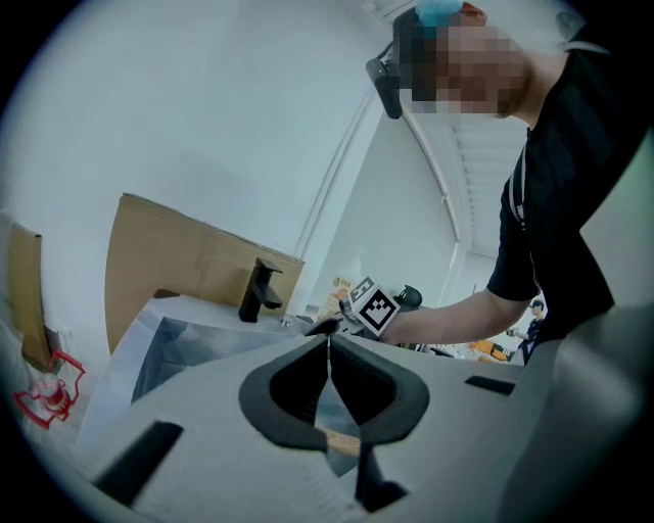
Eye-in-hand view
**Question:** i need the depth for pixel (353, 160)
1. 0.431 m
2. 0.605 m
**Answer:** 2.

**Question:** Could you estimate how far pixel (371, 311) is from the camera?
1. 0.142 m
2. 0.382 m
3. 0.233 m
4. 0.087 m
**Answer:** 3.

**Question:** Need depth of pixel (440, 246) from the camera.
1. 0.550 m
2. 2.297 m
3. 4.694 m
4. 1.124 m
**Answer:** 2.

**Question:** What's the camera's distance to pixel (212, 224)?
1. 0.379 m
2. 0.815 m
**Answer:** 1.

